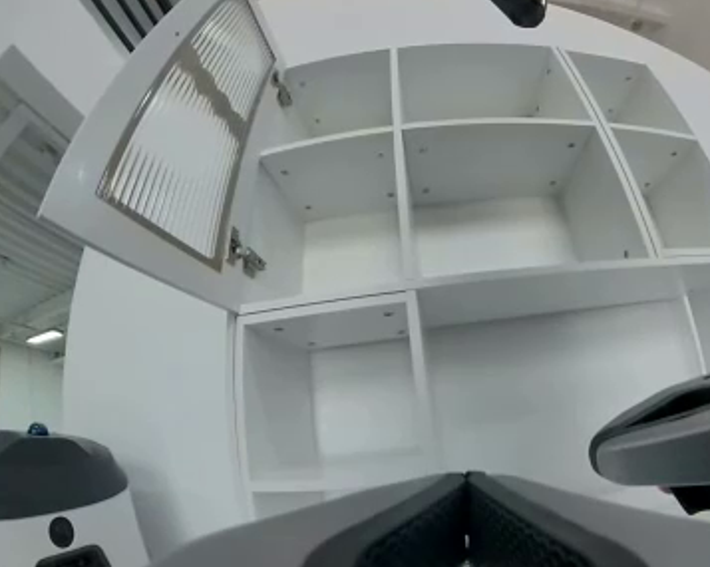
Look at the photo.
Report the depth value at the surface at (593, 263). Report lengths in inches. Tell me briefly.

I'd say 14.1 inches.

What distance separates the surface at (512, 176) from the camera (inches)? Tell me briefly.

About 24.3 inches.

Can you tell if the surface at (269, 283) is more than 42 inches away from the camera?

No

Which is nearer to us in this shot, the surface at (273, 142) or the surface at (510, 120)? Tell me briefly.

It looks like the surface at (510, 120) is nearer.

